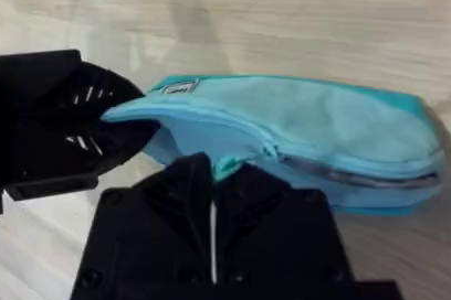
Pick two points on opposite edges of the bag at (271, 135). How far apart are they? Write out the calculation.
True span ≈ 19.9 cm
Edge pixels: (109, 109), (443, 163)
Span in pixels = √((443 − 109)² + (163 − 109)²) = 338 px
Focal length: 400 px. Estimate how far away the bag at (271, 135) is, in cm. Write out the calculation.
Depth = focal length × true span ÷ span in pixels = 400 × 19.9 ÷ 338 = 23.6 cm
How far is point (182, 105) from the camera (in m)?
0.232
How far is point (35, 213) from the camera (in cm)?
48.1
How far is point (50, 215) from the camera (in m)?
0.466
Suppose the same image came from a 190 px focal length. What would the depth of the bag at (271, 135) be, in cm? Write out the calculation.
Depth = focal length × true span ÷ span in pixels = 190 × 19.9 ÷ 338 = 11.2 cm
